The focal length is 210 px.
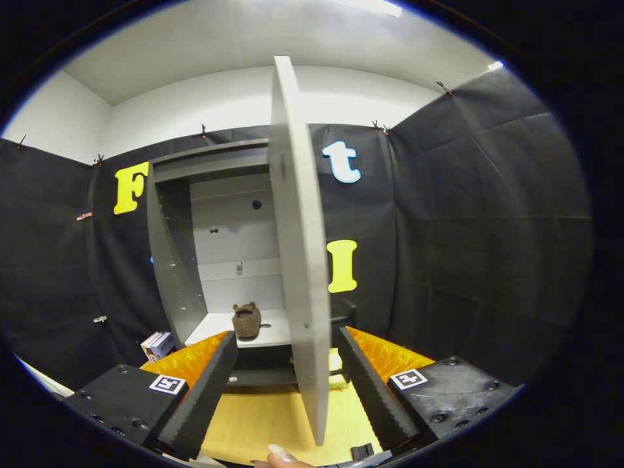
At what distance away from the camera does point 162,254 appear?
463mm

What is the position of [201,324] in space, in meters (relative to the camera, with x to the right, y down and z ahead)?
(-0.369, 0.354, 0.596)

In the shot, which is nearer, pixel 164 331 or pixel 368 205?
pixel 164 331

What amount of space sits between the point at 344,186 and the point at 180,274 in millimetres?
840

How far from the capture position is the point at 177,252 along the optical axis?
55.6cm

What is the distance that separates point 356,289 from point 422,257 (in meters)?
0.380

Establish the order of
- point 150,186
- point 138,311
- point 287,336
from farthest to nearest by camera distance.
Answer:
1. point 138,311
2. point 287,336
3. point 150,186

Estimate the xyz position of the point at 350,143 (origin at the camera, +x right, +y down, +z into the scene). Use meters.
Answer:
(0.212, -0.544, 1.026)

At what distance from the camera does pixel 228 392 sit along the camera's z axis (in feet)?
1.716

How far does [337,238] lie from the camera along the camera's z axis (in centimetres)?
101.9

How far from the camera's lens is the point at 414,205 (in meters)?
0.935

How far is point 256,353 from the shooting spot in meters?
0.674

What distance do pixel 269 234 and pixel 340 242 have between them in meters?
0.393

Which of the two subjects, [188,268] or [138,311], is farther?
[138,311]

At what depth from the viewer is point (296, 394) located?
0.548 metres

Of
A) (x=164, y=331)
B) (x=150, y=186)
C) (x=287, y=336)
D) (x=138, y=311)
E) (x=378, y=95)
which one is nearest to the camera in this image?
(x=150, y=186)

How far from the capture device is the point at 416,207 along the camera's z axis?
921mm

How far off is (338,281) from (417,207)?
561 mm

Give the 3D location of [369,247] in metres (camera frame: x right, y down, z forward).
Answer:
(0.289, 0.078, 1.038)

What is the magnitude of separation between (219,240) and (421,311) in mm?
982

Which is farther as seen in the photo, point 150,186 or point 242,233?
point 242,233

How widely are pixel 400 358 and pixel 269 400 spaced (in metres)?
0.742

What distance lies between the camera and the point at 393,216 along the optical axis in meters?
1.051
